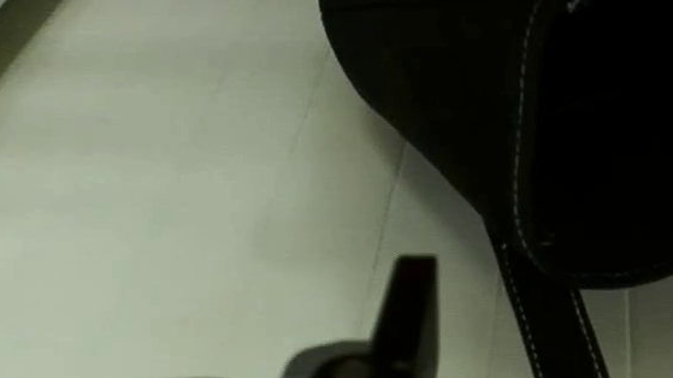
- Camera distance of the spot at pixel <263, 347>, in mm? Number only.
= 561
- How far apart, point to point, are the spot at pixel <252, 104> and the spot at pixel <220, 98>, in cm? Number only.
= 3.0
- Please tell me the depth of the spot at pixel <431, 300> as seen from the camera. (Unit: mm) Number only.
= 142
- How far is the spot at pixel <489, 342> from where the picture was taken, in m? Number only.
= 0.525
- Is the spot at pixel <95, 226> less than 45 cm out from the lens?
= no
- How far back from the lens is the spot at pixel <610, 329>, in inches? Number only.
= 20.1
